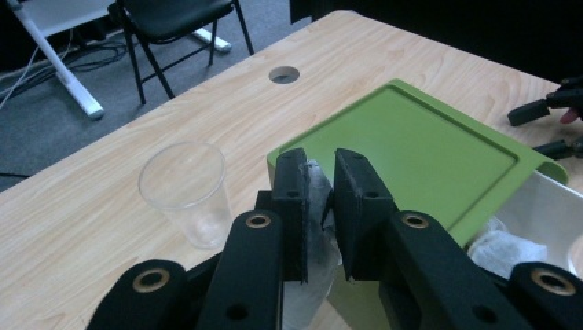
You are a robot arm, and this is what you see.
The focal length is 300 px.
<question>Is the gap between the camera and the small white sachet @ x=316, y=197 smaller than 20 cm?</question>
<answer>yes</answer>
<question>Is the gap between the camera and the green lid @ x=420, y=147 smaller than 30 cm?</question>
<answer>yes</answer>
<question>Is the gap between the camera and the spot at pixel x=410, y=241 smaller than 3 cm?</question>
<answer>no</answer>
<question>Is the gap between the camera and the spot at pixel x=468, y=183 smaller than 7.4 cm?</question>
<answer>no</answer>
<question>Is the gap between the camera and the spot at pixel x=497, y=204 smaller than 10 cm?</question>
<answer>no</answer>
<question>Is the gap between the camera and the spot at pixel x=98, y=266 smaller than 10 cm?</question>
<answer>no</answer>
